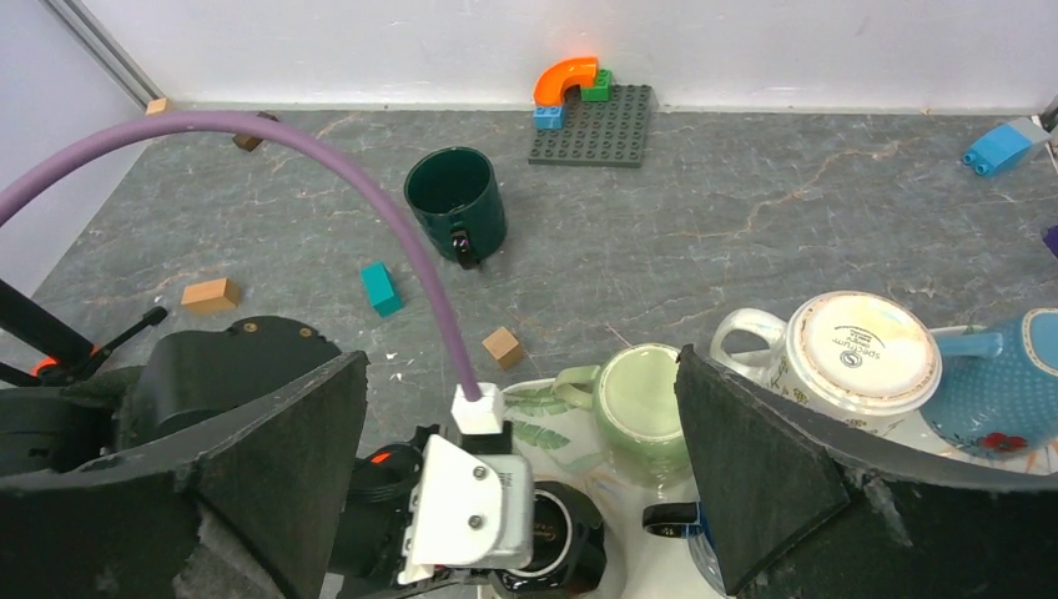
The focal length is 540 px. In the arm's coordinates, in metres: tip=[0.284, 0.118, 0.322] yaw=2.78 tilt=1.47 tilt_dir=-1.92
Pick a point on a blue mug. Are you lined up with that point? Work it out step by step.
Blue mug: pixel (990, 411)
Going straight down, the gripper lands at: (583, 510)
Offset right in the picture ≈ 0.268 m
Offset up in the picture ≈ 0.064 m
Picture right, in the arm's axes = (cos(yaw), sin(yaw)) = (cos(2.78), sin(2.78)) = (-0.935, 0.354)
Picture up, in the arm's axes = (-sin(yaw), cos(yaw)) = (-0.354, -0.935)
Move = offset right × picture right + offset up × picture up = 0.268 × (-0.935, 0.354) + 0.064 × (-0.354, -0.935) = (-0.273, 0.035) m
Goal = tip + move = (0.284, 0.118) + (-0.273, 0.035) = (0.011, 0.153) m
Distance to move = √((-0.273)² + 0.035²) = 0.275 m
Lined up (within 0.02 m)? 0.275 ≥ 0.02, so no
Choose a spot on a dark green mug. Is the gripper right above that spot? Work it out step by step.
Dark green mug: pixel (449, 184)
Going straight down, the gripper lands at: (583, 510)
Offset right in the picture ≈ -0.124 m
Offset up in the picture ≈ 0.342 m
Picture right, in the arm's axes = (cos(yaw), sin(yaw)) = (cos(2.78), sin(2.78)) = (-0.935, 0.354)
Picture up, in the arm's axes = (-sin(yaw), cos(yaw)) = (-0.354, -0.935)
Move = offset right × picture right + offset up × picture up = -0.124 × (-0.935, 0.354) + 0.342 × (-0.354, -0.935) = (-0.005, -0.364) m
Goal = tip + move = (0.284, 0.118) + (-0.005, -0.364) = (0.279, -0.246) m
Distance to move = √((-0.005)² + (-0.364)²) = 0.364 m
Lined up (within 0.02 m)? 0.364 ≥ 0.02, so no
